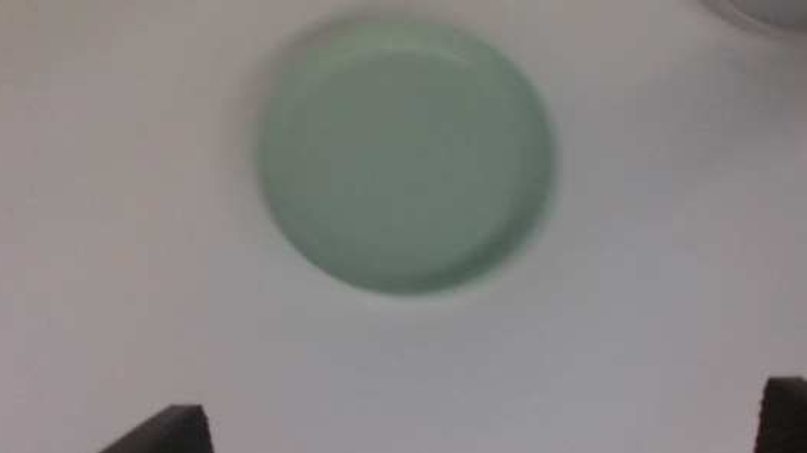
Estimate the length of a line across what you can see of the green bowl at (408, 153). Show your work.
Actual size ≈ 19.2 cm
Edges: (257, 155), (556, 155)
Size in the image = 556 − 257 = 299 px
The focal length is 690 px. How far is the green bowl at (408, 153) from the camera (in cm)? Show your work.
Distance from the camera = focal length × actual size / size in the image = 690 × 19.2 / 299 = 44.3 cm
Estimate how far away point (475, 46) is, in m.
0.471
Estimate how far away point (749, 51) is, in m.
0.513
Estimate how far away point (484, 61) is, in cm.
46.9
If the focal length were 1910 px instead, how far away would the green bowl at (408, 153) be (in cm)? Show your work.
Distance from the camera = focal length × actual size / size in the image = 1910 × 19.2 / 299 = 122.6 cm
